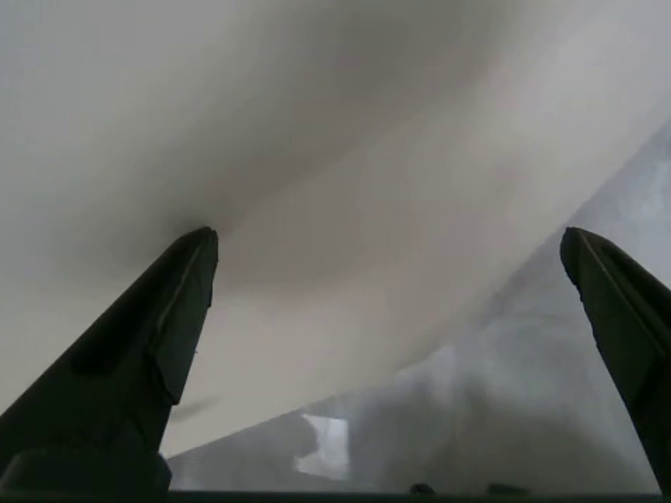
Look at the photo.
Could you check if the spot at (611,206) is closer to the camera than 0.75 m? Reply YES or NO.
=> YES
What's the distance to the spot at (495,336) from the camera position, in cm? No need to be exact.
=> 66 cm
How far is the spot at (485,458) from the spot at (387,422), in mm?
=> 160 mm
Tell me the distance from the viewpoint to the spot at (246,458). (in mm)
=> 899 mm
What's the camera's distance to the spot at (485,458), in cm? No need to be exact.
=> 64 cm
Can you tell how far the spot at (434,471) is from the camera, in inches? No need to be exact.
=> 27 in
